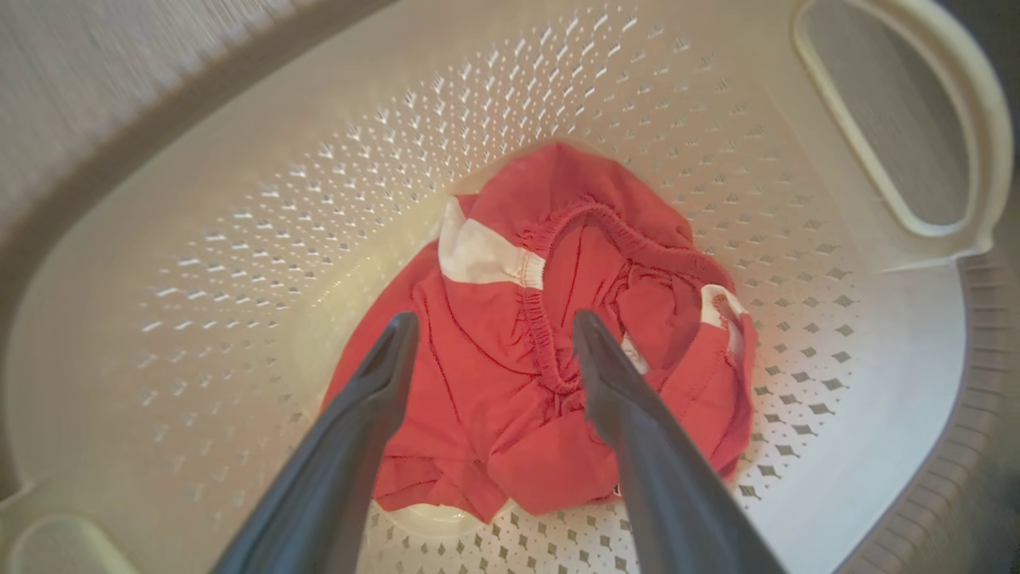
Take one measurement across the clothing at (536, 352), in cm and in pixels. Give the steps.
Real size ~ 19.0 cm
Opposite edges: (498, 170), (569, 508)
Size in pixels = sqrt((569 - 498)**2 + (508 - 170)**2) = 345 px
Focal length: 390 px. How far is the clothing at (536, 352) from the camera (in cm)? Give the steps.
Depth = focal length * real size / size in pixels = 390 * 19.0 / 345 = 21.5 cm
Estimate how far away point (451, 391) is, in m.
0.225
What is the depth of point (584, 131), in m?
0.209
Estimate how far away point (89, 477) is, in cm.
11.6
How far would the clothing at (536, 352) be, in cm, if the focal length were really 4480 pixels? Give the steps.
Depth = focal length * real size / size in pixels = 4480 * 19.0 / 345 = 246.7 cm
